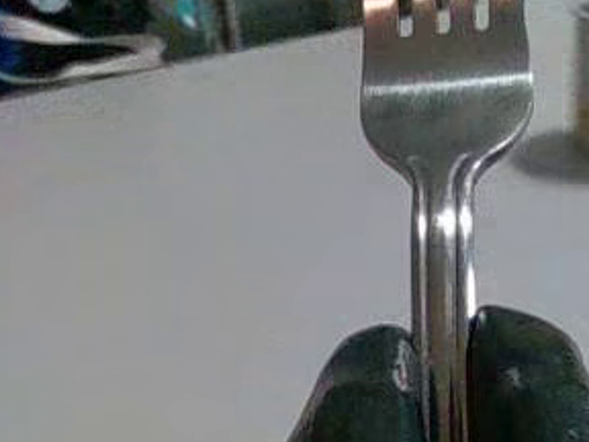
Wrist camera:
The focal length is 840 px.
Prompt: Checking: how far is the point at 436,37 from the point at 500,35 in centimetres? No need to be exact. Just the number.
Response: 1

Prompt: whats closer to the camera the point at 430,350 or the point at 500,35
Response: point at 430,350

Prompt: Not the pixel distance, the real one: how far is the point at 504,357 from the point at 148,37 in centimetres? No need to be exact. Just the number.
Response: 83

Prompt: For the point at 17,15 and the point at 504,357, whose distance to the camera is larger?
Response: point at 17,15

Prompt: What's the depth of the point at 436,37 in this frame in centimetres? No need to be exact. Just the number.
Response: 13

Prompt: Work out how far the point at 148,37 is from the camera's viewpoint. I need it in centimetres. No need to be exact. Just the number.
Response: 87

